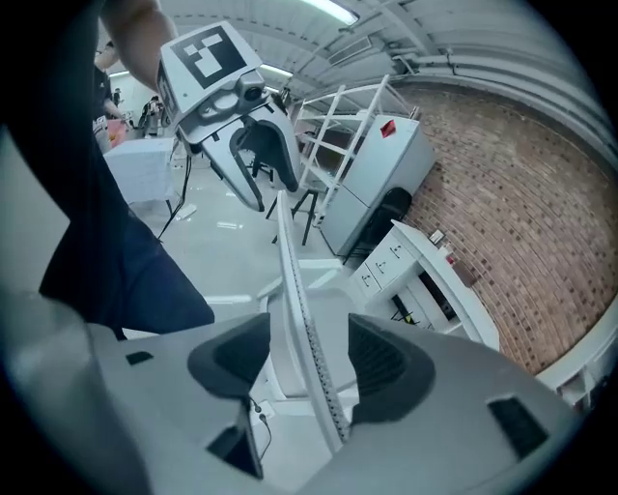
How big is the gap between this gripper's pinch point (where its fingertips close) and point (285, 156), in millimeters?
164

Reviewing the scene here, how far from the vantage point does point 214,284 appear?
2.801 ft

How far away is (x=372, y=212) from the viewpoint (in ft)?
4.162

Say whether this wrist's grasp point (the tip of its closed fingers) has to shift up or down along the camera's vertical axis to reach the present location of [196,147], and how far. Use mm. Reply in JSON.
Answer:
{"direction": "up", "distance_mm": 149}

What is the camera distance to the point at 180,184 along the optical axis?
1.469 metres

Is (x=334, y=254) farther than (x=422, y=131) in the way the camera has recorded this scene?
Yes

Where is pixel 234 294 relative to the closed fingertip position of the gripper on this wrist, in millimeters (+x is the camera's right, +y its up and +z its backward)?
(-480, -267, -762)

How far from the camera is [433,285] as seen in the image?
105.2 centimetres

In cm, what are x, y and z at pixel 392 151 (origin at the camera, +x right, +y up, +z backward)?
(68.6, 76.8, -96.0)

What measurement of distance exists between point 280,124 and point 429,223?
1634 mm

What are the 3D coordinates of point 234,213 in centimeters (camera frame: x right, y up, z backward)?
(-80.7, 35.5, -146.4)

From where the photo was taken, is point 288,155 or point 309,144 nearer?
point 288,155

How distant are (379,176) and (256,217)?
4.289 feet

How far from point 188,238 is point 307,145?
3.881m

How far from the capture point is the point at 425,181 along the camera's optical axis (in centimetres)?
120.0

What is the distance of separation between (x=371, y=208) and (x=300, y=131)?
3595mm

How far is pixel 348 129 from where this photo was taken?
1.937m

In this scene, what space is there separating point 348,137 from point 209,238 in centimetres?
273.3

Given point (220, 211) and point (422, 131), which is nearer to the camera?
point (422, 131)

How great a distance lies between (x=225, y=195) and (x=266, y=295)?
162.8 cm

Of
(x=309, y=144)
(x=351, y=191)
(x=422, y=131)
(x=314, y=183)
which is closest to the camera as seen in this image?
(x=422, y=131)

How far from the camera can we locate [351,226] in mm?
1379

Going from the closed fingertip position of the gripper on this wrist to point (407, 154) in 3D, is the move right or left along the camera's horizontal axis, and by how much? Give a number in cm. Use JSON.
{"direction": "right", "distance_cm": 79.1}

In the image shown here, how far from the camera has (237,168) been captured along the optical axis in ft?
0.414

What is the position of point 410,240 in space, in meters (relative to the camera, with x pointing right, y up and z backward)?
(0.707, 0.038, -0.877)

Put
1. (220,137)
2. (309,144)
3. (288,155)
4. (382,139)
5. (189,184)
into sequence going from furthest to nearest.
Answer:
(309,144) → (189,184) → (382,139) → (288,155) → (220,137)

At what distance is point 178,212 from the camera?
3.695ft
